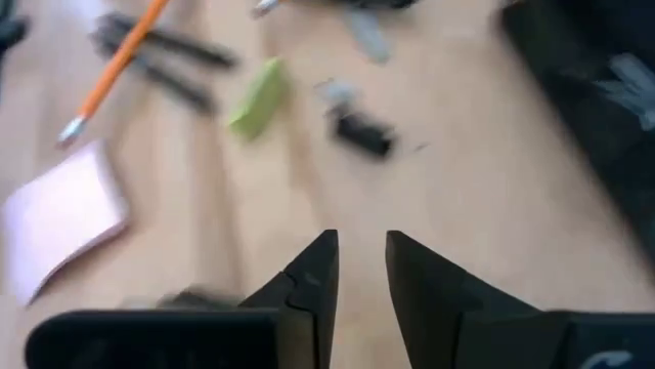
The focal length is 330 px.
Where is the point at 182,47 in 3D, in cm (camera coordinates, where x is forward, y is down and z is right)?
(22.9, -9.6, -10.2)

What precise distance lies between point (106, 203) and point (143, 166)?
0.030 meters

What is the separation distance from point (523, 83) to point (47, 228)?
28.2 cm

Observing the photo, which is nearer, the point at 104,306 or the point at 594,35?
the point at 594,35

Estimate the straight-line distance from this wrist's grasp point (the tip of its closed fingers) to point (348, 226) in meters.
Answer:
0.055

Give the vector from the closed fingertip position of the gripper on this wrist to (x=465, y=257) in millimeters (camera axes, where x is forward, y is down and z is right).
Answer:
(39, 14, 51)

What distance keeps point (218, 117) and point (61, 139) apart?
10.3 centimetres

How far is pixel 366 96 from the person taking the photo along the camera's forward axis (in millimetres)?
188

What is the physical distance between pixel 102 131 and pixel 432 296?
0.243m

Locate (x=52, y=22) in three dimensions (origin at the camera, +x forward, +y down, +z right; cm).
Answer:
(28.3, -14.2, -24.0)

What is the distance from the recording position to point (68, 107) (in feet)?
0.788

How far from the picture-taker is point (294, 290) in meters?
0.065

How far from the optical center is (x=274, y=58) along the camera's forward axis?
186 millimetres

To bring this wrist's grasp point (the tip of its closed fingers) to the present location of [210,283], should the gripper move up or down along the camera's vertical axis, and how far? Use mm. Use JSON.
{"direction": "down", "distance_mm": 32}

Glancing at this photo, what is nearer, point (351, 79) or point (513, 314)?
point (513, 314)

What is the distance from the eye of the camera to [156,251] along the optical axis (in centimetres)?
18.2

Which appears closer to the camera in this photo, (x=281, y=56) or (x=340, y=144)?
(x=340, y=144)

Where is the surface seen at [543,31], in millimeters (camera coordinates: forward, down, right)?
(159, -75, 105)

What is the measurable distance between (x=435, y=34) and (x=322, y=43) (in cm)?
6.8

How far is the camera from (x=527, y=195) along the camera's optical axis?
151 mm

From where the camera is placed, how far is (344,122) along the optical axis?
0.584 feet

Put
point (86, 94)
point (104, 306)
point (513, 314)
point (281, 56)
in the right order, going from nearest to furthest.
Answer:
point (513, 314) → point (104, 306) → point (281, 56) → point (86, 94)

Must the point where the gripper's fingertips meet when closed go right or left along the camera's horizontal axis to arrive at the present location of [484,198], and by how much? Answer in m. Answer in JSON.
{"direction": "right", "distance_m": 0.063}

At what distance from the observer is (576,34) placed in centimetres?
15.4

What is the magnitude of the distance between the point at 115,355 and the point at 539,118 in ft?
0.616

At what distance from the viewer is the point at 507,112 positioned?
16.7cm

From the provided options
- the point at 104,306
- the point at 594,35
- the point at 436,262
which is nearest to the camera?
the point at 436,262
